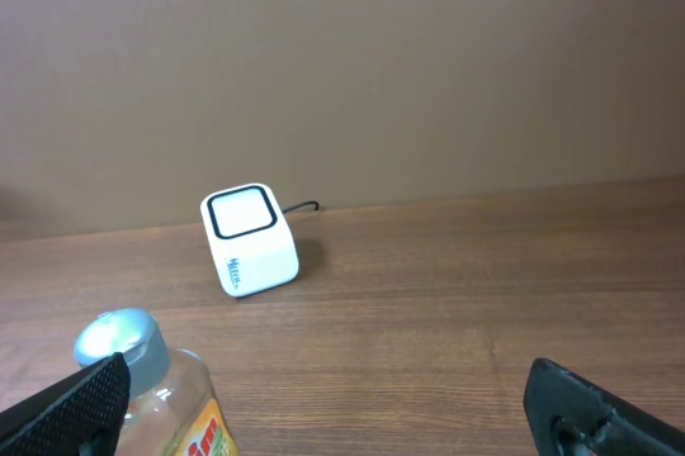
Compared with panning right, does panning the camera left carry less or more chance of the bottle @ 174,424 blocking the middle of the view?
Answer: More
Suppose you tipped the photo onto its side so its top edge faced right. Which of the bottle @ 174,424 or the white scanner would sit nearer the right edge?
Answer: The white scanner
Dragging both straight at the camera, does the white scanner reach it before the bottle @ 174,424?
Answer: No
With only the camera's flash as light, would the bottle @ 174,424 receive more flash light than the white scanner?
Answer: Yes
